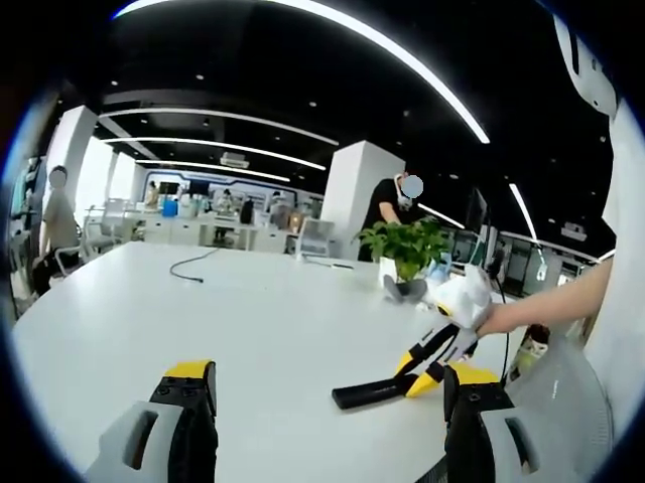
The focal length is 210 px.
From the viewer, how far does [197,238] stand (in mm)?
2060

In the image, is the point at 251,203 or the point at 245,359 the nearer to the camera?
the point at 245,359

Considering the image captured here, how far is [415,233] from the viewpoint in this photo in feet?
2.54

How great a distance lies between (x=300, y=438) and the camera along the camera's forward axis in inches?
6.68

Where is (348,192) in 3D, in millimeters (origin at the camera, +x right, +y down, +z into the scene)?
(200, -1023, 3040)

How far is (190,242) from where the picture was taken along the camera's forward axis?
6.604ft

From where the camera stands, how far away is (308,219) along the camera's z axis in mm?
2694

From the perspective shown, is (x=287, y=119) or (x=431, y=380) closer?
(x=431, y=380)

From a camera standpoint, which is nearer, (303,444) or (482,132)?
(303,444)

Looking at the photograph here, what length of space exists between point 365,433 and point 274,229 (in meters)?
2.69

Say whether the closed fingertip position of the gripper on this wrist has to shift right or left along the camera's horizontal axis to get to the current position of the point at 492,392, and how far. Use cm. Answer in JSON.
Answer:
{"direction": "right", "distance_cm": 7.2}

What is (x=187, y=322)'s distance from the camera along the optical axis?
12.78 inches

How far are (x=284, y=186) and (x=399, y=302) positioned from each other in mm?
4743

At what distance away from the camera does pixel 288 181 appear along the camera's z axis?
4829 millimetres

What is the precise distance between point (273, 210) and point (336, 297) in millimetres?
2874

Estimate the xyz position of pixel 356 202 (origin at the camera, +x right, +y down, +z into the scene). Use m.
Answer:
(0.307, -0.840, 2.945)

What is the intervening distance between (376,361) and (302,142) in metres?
4.14

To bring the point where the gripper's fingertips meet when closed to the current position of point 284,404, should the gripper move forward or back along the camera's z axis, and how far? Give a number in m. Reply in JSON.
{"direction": "forward", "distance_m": 0.093}

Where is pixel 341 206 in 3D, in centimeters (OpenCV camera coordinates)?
(9.8, -82.7, 313.4)

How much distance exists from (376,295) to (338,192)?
279.8 centimetres

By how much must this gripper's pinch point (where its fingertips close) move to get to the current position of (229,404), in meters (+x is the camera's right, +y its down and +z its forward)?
(-0.123, 0.118, 0.065)

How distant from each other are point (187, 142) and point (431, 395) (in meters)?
5.18

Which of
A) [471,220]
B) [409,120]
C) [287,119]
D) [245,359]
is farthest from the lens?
[287,119]

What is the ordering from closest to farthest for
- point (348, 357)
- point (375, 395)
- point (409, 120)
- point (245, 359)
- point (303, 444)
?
point (303, 444) < point (375, 395) < point (245, 359) < point (348, 357) < point (409, 120)

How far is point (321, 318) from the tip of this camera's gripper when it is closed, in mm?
379

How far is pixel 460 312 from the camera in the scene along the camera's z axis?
23.3 cm

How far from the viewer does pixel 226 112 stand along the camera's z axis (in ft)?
7.83
